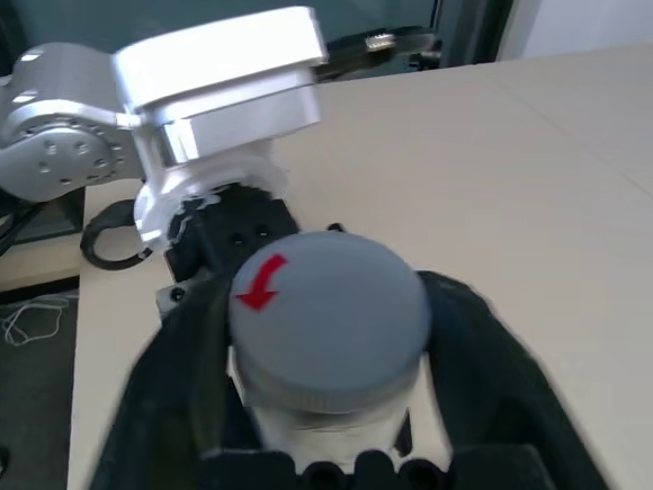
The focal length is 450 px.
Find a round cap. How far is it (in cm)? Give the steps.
Pixel: (330, 313)
Opposite edges: (230, 322), (429, 322)
Size in the image = 429 - 230 = 199 px
Actual size: about 4.8 cm
Distance from the camera = focal length * actual size / size in the image = 450 * 4.8 / 199 = 10.9 cm
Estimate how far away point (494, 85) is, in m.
0.719
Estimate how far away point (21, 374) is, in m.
1.079
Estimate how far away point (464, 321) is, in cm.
9.6
